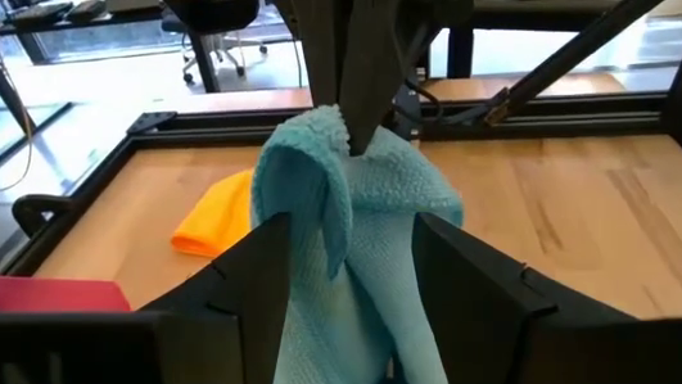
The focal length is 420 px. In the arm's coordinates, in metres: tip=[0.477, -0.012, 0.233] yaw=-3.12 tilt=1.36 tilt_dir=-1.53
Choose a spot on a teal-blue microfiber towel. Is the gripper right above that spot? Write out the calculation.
Teal-blue microfiber towel: at (352, 198)
Spot straight below the gripper: below the image
Gap right in the image ≈ 0.002 m
Gap up in the image ≈ 0.021 m
Image right, in the arm's axes = (cos(yaw), sin(yaw)) = (cos(-3.12), sin(-3.12)) = (-1.000, -0.022)
Image up, in the arm's axes = (-sin(yaw), cos(yaw)) = (0.022, -1.000)
Move = gap right × image right + gap up × image up = 0.002 × (-1.000, -0.022) + 0.021 × (0.022, -1.000) = (-0.002, -0.021) m
Target = tip + move = (0.477, -0.012) + (-0.002, -0.021) = (0.475, -0.033) m
Distance to move = √((-0.002)² + (-0.021)²) = 0.021 m
Lined up (within 0.02 m)? 0.021 ≥ 0.02, so no
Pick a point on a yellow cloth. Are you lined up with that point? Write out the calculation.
Yellow cloth: at (215, 226)
Spot straight below the gripper: below the image
Gap right in the image ≈ -0.137 m
Gap up in the image ≈ 0.260 m
Image right, in the arm's axes = (cos(yaw), sin(yaw)) = (cos(-3.12), sin(-3.12)) = (-1.000, -0.022)
Image up, in the arm's axes = (-sin(yaw), cos(yaw)) = (0.022, -1.000)
Move = gap right × image right + gap up × image up = -0.137 × (-1.000, -0.022) + 0.260 × (0.022, -1.000) = (0.143, -0.257) m
Target = tip + move = (0.477, -0.012) + (0.143, -0.257) = (0.620, -0.269) m
Distance to move = √(0.143² + (-0.257)²) = 0.294 m
Lined up (within 0.02 m)? 0.294 ≥ 0.02, so no
